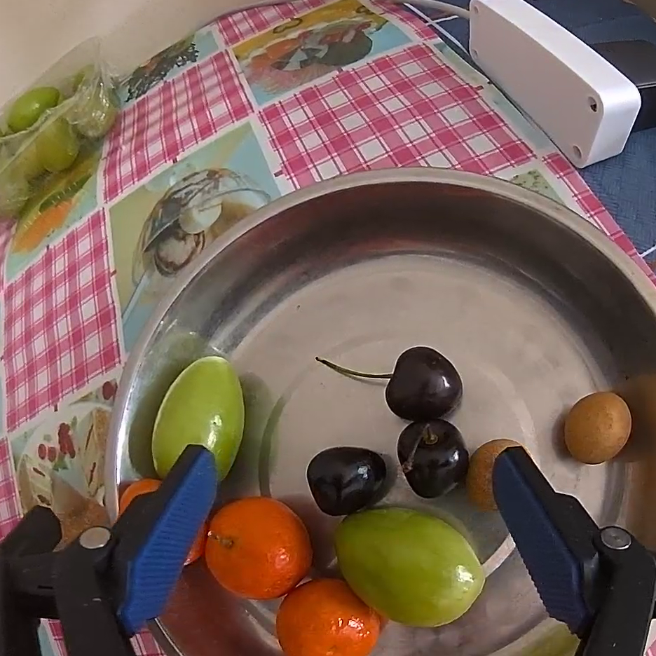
If you measured both the dark cherry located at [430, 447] and the green fruit located at [403, 561], which would turn out narrower?
dark cherry
Is the steel bowl located at [352, 270] closer to the camera than the green fruit located at [403, 561]? Answer closer if so, farther if not.
farther
As the camera sees it, how much left or right, up or down, and forward or back does the dark cherry located at [430, 447] need to travel to get to the green fruit located at [403, 561]? Measure in centimeters.
1.0 left; 3.3 down; 1.9 back
On screen, must the steel bowl located at [352, 270] move down or up to reach the green fruit located at [403, 561]?
down
